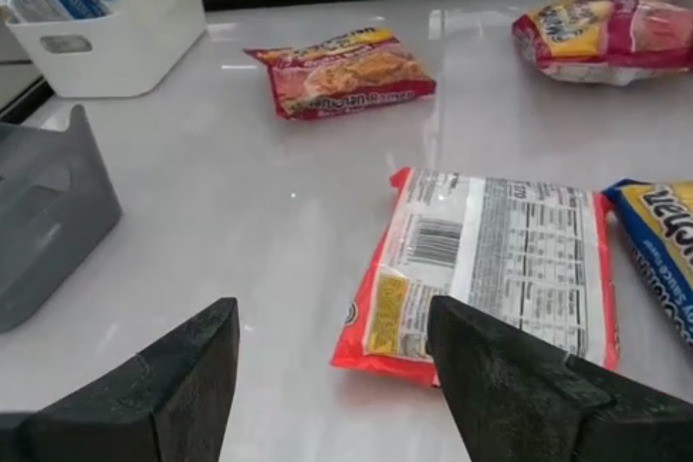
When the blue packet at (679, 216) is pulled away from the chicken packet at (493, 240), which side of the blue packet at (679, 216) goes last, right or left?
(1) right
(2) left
2
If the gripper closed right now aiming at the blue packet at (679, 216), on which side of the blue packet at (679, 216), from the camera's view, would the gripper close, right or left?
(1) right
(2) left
2
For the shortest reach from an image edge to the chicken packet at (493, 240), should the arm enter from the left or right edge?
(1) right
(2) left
1
